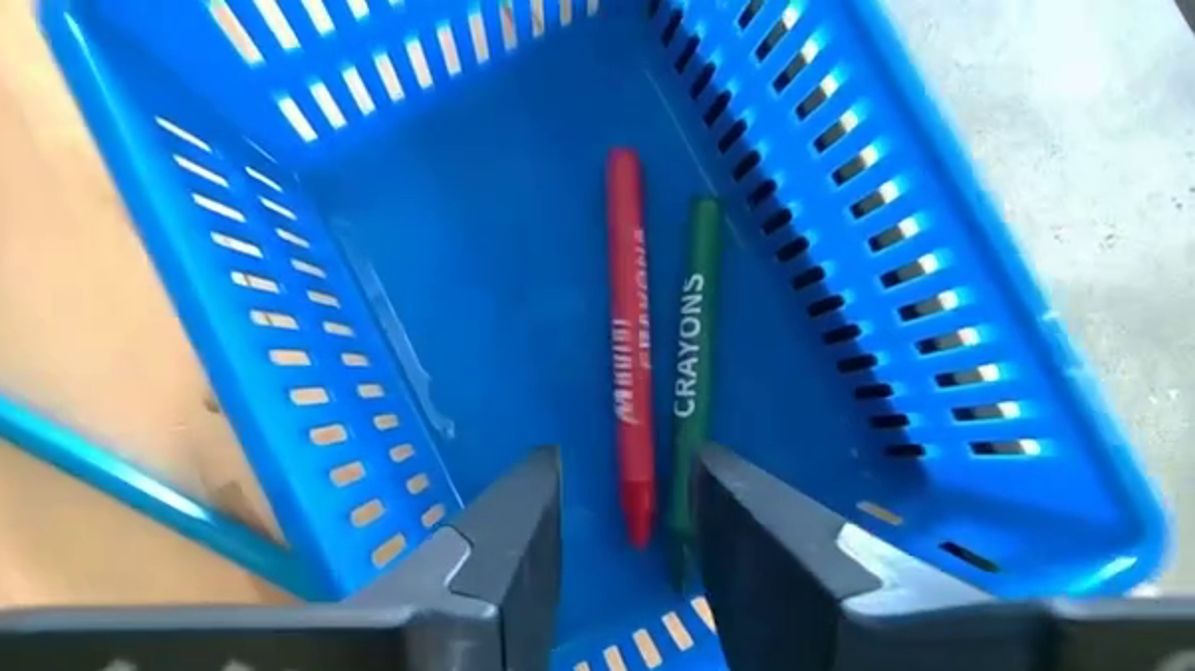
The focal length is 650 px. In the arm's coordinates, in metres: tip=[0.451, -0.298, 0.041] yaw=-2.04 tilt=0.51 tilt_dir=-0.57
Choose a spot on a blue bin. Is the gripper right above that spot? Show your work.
Blue bin: pixel (920, 278)
Going straight down, the gripper lands at: (612, 464)
Gap right in the picture ≈ 0.049 m
Gap up in the picture ≈ 0.032 m
Picture right, in the arm's axes = (cos(yaw), sin(yaw)) = (cos(-2.04), sin(-2.04)) = (-0.452, -0.892)
Picture up, in the arm's axes = (-sin(yaw), cos(yaw)) = (0.892, -0.452)
Move = gap right × picture right + gap up × picture up = 0.049 × (-0.452, -0.892) + 0.032 × (0.892, -0.452) = (0.006, -0.058) m
New position = tip + move = (0.451, -0.298) + (0.006, -0.058) = (0.457, -0.356) m
Length of the move = √(0.006² + (-0.058)²) = 0.058 m
Lined up (within 0.02 m)? 0.058 ≥ 0.02, so no
